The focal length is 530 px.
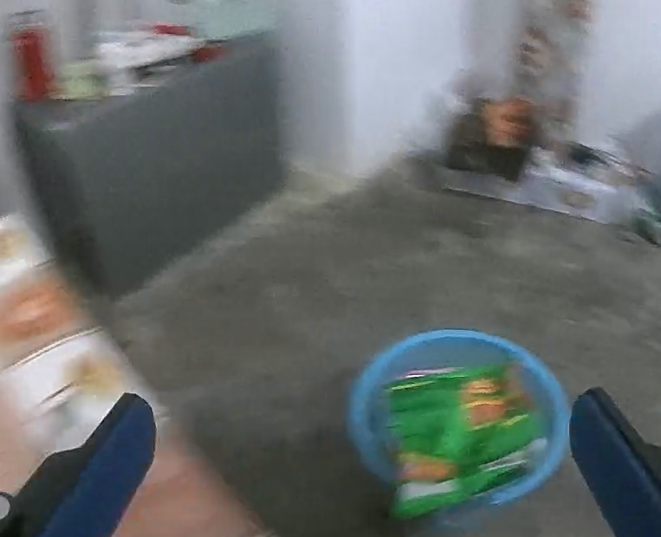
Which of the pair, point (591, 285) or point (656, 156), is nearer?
point (591, 285)

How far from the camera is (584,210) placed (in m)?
1.220

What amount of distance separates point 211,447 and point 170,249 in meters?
0.495

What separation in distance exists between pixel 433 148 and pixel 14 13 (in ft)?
3.816

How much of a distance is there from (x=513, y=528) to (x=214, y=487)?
0.558 m

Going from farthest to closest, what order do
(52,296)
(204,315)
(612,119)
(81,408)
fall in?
(612,119) → (204,315) → (52,296) → (81,408)

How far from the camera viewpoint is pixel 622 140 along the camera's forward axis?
133.2cm

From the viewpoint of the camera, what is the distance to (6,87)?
0.933 meters

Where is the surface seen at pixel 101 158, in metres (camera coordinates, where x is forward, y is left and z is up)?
(0.912, 0.427, 0.199)

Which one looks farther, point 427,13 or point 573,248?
point 427,13

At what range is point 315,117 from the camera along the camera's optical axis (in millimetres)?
1339

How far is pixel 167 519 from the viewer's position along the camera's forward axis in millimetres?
247

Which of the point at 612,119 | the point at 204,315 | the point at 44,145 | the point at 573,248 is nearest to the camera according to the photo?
the point at 44,145

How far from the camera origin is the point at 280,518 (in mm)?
709

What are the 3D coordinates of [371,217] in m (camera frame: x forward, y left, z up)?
(1.276, -0.097, 0.122)

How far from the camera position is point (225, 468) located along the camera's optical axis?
776 mm

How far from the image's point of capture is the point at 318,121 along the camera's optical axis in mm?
1343

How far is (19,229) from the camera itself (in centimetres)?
43.9

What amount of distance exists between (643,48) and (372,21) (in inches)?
28.68

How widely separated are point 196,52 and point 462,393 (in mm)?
879

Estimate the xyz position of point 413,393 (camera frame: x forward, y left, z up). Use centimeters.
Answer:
(60.5, -9.6, -14.6)

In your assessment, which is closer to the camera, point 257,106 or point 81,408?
point 81,408

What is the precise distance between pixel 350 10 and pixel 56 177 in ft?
2.416
